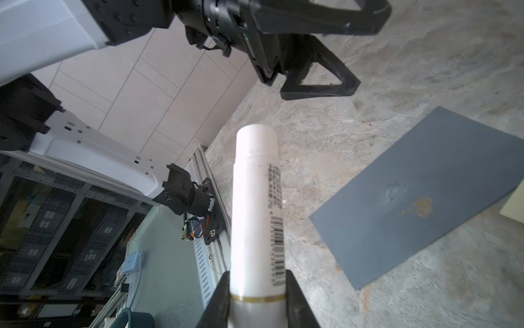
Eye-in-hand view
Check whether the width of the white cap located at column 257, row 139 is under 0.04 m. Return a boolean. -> true
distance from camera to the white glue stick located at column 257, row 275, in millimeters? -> 73 mm
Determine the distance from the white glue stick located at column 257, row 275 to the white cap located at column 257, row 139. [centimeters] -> 5.9 cm
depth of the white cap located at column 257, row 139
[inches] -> 3.8 in
